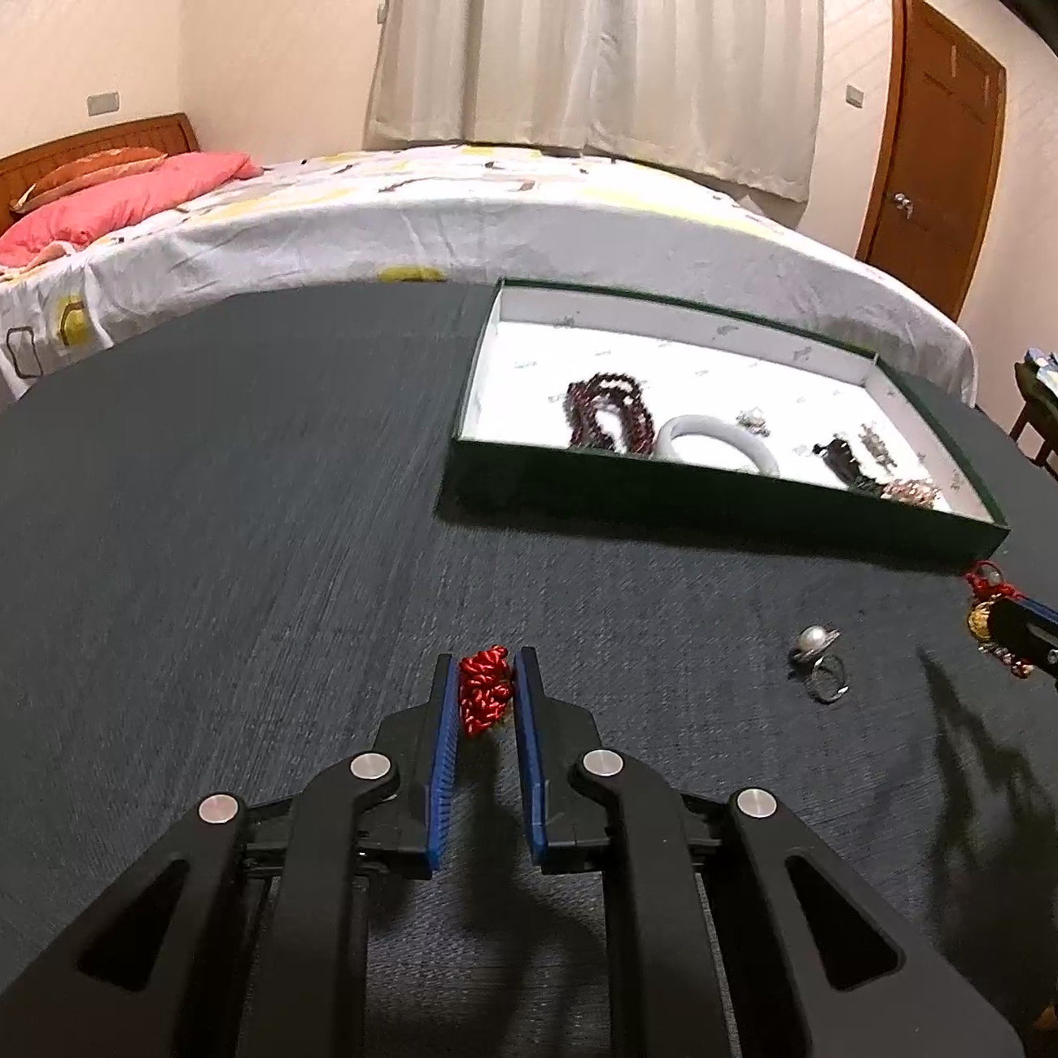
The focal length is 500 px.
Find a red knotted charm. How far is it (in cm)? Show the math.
Position in the image: (483, 674)
Edges: (482, 651), (488, 728)
Span in pixels = √((488 − 482)² + (728 − 651)²) = 77 px
Real span ≈ 1.9 cm
Distance from the camera = focal length × real span ÷ span in pixels = 500 × 1.9 ÷ 77 = 12.3 cm
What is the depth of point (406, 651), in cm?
16.4
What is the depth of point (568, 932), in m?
0.10
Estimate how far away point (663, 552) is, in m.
0.20
